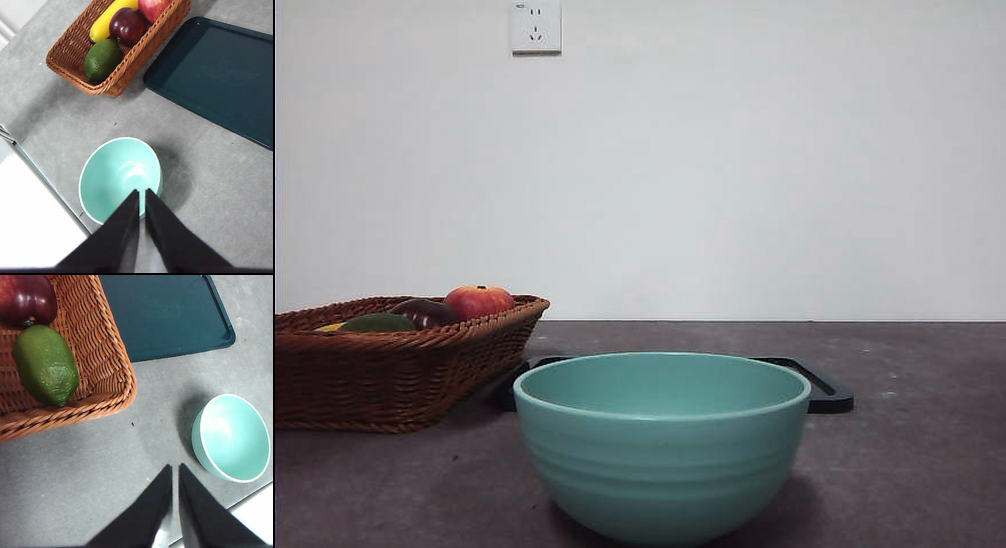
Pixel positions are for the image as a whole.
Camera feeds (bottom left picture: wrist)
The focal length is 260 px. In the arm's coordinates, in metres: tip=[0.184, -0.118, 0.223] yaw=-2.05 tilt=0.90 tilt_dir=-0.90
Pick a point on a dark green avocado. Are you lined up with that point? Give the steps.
Dark green avocado: pixel (46, 365)
Spot straight below the gripper: (89, 508)
Offset right in the picture ≈ -0.070 m
Offset up in the picture ≈ 0.121 m
Picture right, in the arm's axes = (cos(yaw), sin(yaw)) = (cos(-2.05), sin(-2.05)) = (-0.461, -0.887)
Picture up, in the arm's axes = (-sin(yaw), cos(yaw)) = (0.887, -0.461)
Move = offset right × picture right + offset up × picture up = -0.070 × (-0.461, -0.887) + 0.121 × (0.887, -0.461) = (0.140, 0.006) m
Goal = tip + move = (0.184, -0.118) + (0.140, 0.006) = (0.324, -0.112) m
Distance to move = √(0.140² + 0.006²) = 0.140 m
Lined up (within 0.02 m)? 0.140 ≥ 0.02, so no
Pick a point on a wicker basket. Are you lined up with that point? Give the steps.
Wicker basket: pixel (105, 356)
Spot straight below the gripper: (89, 508)
Offset right in the picture ≈ -0.015 m (measured in the arm's xy plane; from this camera angle, the point appears right of the landing spot)
Offset up in the picture ≈ 0.161 m
Picture right, in the arm's axes = (cos(yaw), sin(yaw)) = (cos(-2.05), sin(-2.05)) = (-0.461, -0.887)
Picture up, in the arm's axes = (-sin(yaw), cos(yaw)) = (0.887, -0.461)
Move = offset right × picture right + offset up × picture up = -0.015 × (-0.461, -0.887) + 0.161 × (0.887, -0.461) = (0.150, -0.061) m
Goal = tip + move = (0.184, -0.118) + (0.150, -0.061) = (0.334, -0.179) m
Distance to move = √(0.150² + (-0.061)²) = 0.162 m
Lined up (within 0.02 m)? 0.162 ≥ 0.02, so no
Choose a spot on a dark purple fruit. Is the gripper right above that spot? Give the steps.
Dark purple fruit: pixel (21, 296)
Spot straight below the gripper: (89, 508)
Offset right in the picture ≈ -0.105 m
Offset up in the picture ≈ 0.185 m
Picture right, in the arm's axes = (cos(yaw), sin(yaw)) = (cos(-2.05), sin(-2.05)) = (-0.461, -0.887)
Picture up, in the arm's axes = (-sin(yaw), cos(yaw)) = (0.887, -0.461)
Move = offset right × picture right + offset up × picture up = -0.105 × (-0.461, -0.887) + 0.185 × (0.887, -0.461) = (0.212, 0.008) m
Goal = tip + move = (0.184, -0.118) + (0.212, 0.008) = (0.396, -0.110) m
Distance to move = √(0.212² + 0.008²) = 0.212 m
Lined up (within 0.02 m)? 0.212 ≥ 0.02, so no
